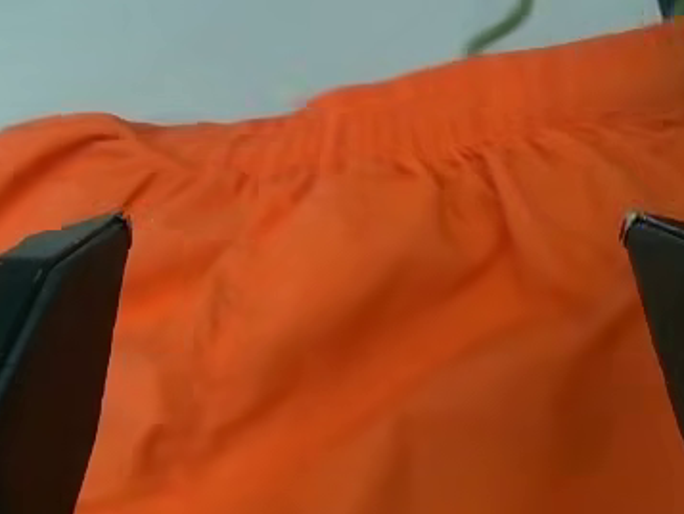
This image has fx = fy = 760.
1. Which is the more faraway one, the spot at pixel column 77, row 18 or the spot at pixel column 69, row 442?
spot at pixel column 77, row 18
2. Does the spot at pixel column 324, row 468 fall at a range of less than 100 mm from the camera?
Nope.
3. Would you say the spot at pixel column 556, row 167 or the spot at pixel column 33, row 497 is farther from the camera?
spot at pixel column 556, row 167
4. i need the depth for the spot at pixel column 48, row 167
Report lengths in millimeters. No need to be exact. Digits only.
274
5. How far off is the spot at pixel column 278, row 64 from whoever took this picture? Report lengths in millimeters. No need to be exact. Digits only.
317
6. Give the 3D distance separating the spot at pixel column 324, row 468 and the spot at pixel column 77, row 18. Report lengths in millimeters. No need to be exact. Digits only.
271
